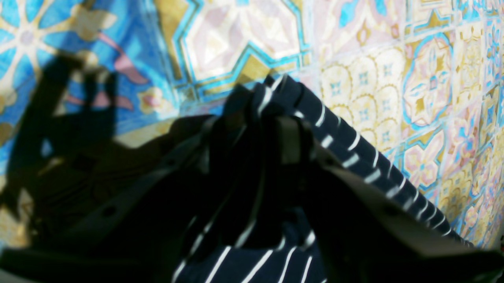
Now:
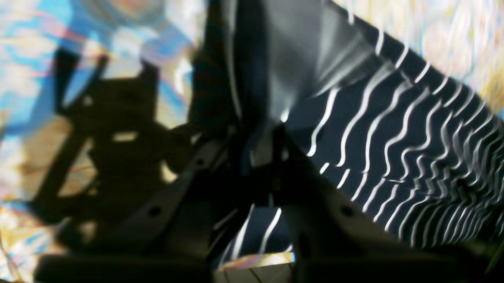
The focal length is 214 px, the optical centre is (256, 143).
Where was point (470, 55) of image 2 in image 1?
[439, 169]
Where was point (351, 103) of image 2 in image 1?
hidden
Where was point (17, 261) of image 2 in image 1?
out of view
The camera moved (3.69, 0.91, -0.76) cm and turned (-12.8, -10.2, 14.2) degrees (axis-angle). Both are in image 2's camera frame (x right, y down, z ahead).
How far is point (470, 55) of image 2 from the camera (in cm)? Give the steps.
Same point in image 1: (439, 169)
Lens distortion: small
Without the rotation = (439, 169) rotated by (12.8, 10.2, -14.2) degrees = (518, 60)
Disparity in x = 518 - 470 = 48 px
Pixels from centre = 518 - 256 = 262 px
Depth = (focal length * move right - pixels from centre * move ahead) / disparity = (214 * 3.69 - 262 * (-0.76)) / 48 = (789.66 - (-199.12)) / 48 = 988.78 / 48 = 20.6 cm
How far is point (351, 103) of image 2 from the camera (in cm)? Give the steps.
Same point in image 1: hidden, so can't triangulate
Estimated depth ~ 16.5 cm
